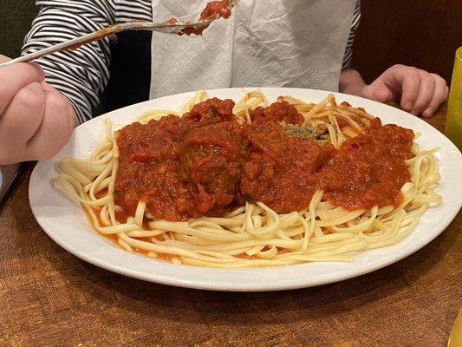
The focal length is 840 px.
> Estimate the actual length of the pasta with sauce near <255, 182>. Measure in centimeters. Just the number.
26.0
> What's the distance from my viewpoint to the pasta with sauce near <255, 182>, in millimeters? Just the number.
564
